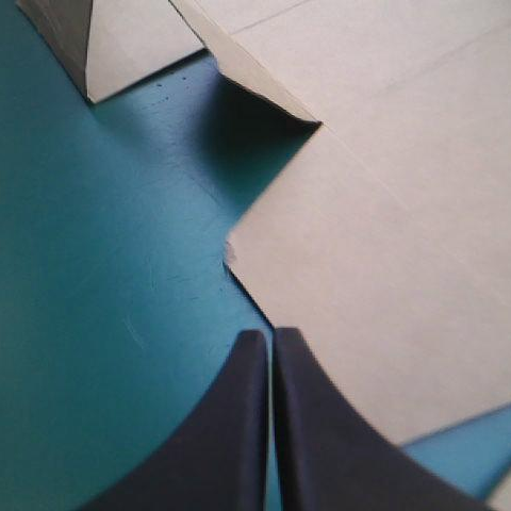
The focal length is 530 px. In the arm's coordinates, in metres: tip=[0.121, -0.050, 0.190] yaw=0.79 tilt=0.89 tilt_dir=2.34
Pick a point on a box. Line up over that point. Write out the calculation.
Box: pixel (429, 257)
Going straight down, the gripper lands at: (267, 449)
Error right in the picture ≈ 0.087 m
Error up in the picture ≈ 0.090 m
Picture right, in the arm's axes = (cos(yaw), sin(yaw)) = (cos(0.79), sin(0.79)) = (0.704, 0.710)
Picture up, in the arm's axes = (-sin(yaw), cos(yaw)) = (-0.710, 0.704)
Move = error right × picture right + error up × picture up = 0.087 × (0.704, 0.710) + 0.090 × (-0.710, 0.704) = (-0.003, 0.125) m
Target = tip + move = (0.121, -0.050) + (-0.003, 0.125) = (0.118, 0.075) m
Distance to move = √((-0.003)² + 0.125²) = 0.125 m
Lined up before the move (within 0.02 m)? 0.125 ≥ 0.02, so no
